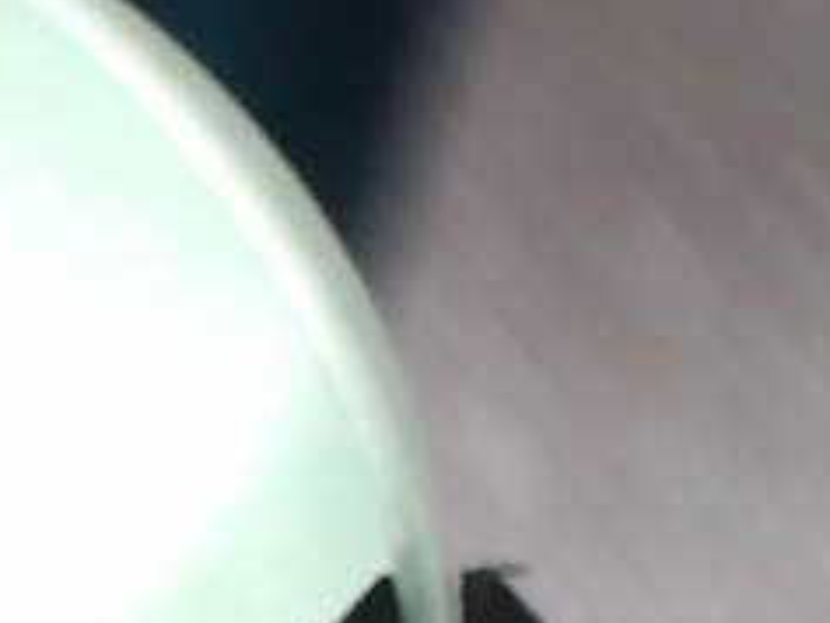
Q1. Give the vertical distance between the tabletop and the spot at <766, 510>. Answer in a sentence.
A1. Its height is 0.0 cm.

